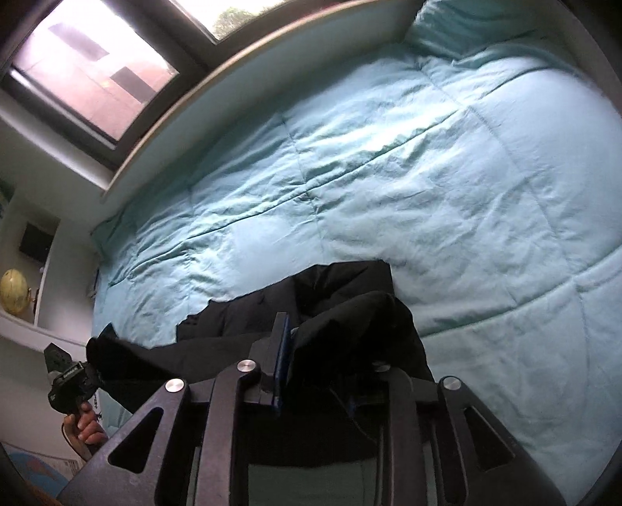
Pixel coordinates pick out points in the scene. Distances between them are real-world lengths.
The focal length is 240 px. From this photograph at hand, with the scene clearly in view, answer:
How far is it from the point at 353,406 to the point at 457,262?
308mm

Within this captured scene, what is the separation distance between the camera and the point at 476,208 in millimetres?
287

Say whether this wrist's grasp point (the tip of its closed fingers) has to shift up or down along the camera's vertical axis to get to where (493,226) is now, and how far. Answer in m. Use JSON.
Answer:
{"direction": "up", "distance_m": 0.085}

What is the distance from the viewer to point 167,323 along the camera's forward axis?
0.52 meters

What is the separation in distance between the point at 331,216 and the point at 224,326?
0.926 feet

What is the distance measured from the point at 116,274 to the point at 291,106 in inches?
36.98

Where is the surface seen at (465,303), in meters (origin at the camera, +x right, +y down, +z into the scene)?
(0.217, 0.061, 0.278)

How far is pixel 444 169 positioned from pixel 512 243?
0.16 m

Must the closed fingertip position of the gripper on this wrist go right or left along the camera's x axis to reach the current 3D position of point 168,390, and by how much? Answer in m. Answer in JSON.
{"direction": "left", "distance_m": 0.049}

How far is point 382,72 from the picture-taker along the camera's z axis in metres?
0.44

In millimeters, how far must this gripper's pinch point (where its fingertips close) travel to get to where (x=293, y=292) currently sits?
246

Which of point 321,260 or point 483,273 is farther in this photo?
point 321,260

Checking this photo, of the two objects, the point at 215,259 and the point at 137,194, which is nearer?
the point at 215,259

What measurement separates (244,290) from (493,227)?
1.485 feet

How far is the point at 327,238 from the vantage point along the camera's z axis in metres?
0.43

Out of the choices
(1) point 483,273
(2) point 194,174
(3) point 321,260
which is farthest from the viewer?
(2) point 194,174

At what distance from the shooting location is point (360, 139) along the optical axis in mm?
440

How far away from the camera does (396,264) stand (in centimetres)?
35.0

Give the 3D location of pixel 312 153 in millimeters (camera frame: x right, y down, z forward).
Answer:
(6, -237, 496)

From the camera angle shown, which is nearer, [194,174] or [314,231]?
[314,231]

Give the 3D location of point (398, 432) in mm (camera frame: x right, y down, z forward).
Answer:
(24, 46, 48)

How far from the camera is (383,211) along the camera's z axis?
0.38 m

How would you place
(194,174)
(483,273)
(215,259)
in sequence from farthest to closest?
(194,174) > (215,259) > (483,273)

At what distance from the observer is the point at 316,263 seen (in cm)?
41.9

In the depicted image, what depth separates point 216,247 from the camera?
1.785 feet

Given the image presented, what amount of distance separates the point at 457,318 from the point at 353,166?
0.33m

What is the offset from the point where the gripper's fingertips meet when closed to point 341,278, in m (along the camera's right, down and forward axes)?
(0.046, -0.009, 0.226)
